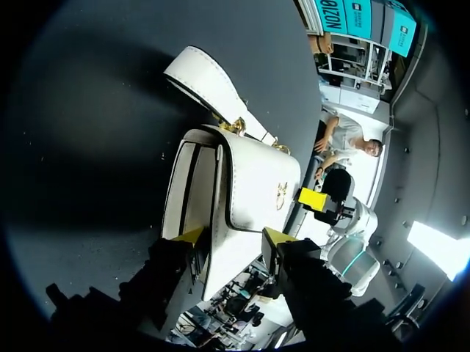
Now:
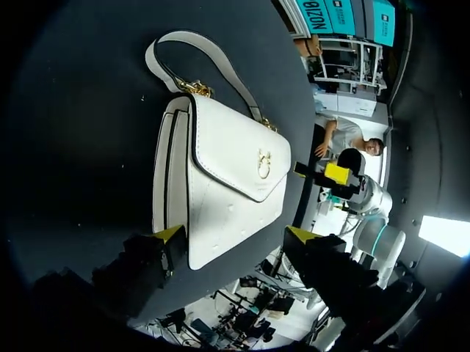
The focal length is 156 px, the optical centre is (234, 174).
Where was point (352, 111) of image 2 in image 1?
[354, 106]
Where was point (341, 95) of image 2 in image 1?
[345, 89]
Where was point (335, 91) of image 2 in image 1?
[339, 84]
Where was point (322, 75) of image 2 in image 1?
[327, 68]
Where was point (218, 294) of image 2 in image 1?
hidden
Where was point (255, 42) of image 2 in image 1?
[278, 56]
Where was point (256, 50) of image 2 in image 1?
[278, 65]
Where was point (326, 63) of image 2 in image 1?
[332, 56]
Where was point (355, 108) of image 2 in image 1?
[357, 104]
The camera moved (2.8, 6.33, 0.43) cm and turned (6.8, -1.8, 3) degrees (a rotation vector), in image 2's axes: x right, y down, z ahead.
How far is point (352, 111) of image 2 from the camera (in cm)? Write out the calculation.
Match in image 1: (354, 106)
Lens distortion: too large to triangulate
Depth by eye ≈ 338.5 cm
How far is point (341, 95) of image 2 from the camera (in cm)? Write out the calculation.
Match in image 1: (345, 89)
Lens distortion: too large to triangulate
Depth by eye ≈ 286.2 cm
